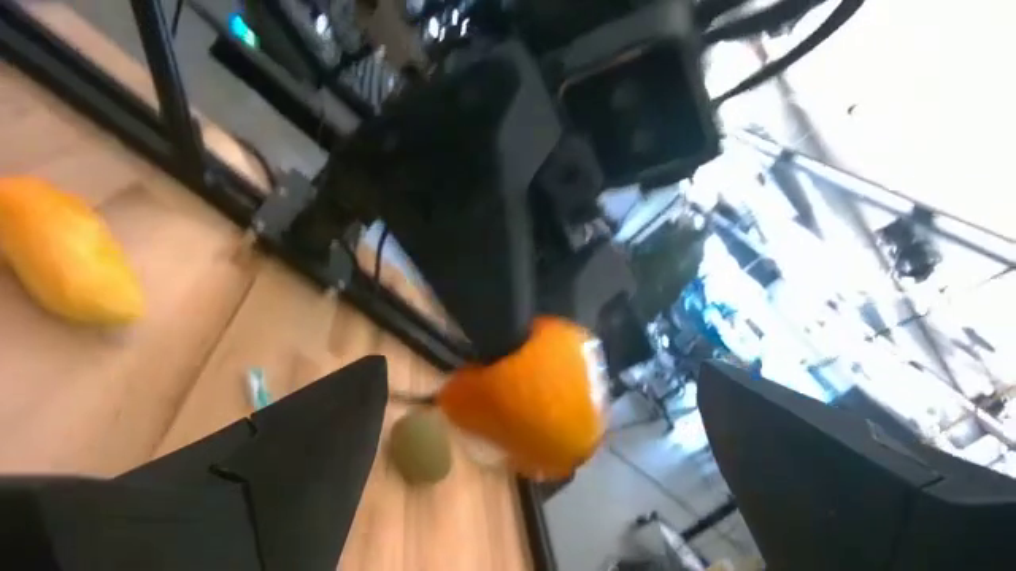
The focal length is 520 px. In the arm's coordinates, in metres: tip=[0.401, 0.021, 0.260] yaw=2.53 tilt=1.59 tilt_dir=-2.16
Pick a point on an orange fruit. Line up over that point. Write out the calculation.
Orange fruit: pixel (527, 402)
Going straight down, the gripper lands at: (553, 375)
Gap right in the picture ≈ -0.005 m
Gap up in the picture ≈ -0.015 m
Picture right, in the arm's axes = (cos(yaw), sin(yaw)) = (cos(2.53), sin(2.53)) = (-0.819, 0.574)
Picture up, in the arm's axes = (-sin(yaw), cos(yaw)) = (-0.574, -0.819)
Move = gap right · picture right + gap up · picture up = -0.005 · (-0.819, 0.574) + (-0.015) · (-0.574, -0.819) = (0.013, 0.009) m
Target = tip + move = (0.401, 0.021) + (0.013, 0.009) = (0.414, 0.030) m
Distance to move = √(0.013² + 0.009²) = 0.016 m
Lined up before moving (within 0.02 m)? 0.016 < 0.02, so yes
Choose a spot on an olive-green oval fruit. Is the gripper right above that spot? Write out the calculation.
Olive-green oval fruit: pixel (418, 441)
Going straight down, the gripper lands at: (553, 375)
Gap right in the picture ≈ 0.110 m (measured parallel to the ground, though from here the point appears left of the landing spot)
Gap up in the picture ≈ 0.312 m (measured parallel to the ground, though from here the point appears below the landing spot)
Picture right, in the arm's axes = (cos(yaw), sin(yaw)) = (cos(2.53), sin(2.53)) = (-0.819, 0.574)
Picture up, in the arm's axes = (-sin(yaw), cos(yaw)) = (-0.574, -0.819)
Move = gap right · picture right + gap up · picture up = 0.110 · (-0.819, 0.574) + 0.312 · (-0.574, -0.819) = (-0.269, -0.192) m
Target = tip + move = (0.401, 0.021) + (-0.269, -0.192) = (0.132, -0.171) m
Distance to move = √((-0.269)² + (-0.192)²) = 0.330 m
Lined up (within 0.02 m)? 0.330 ≥ 0.02, so no
